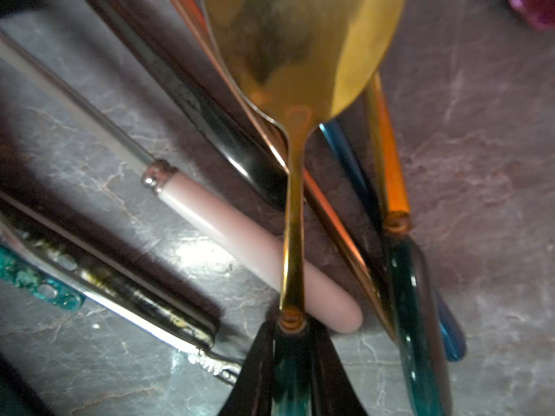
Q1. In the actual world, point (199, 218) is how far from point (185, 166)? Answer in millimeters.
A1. 19 millimeters

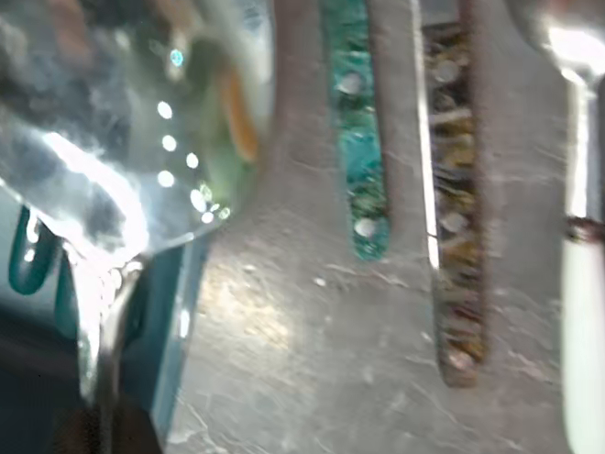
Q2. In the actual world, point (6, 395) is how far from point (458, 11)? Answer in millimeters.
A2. 206 millimeters

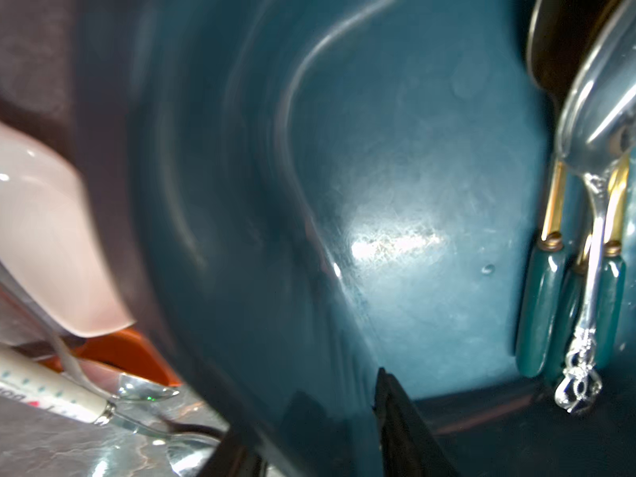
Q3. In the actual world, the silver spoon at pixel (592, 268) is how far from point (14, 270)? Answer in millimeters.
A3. 208 millimeters

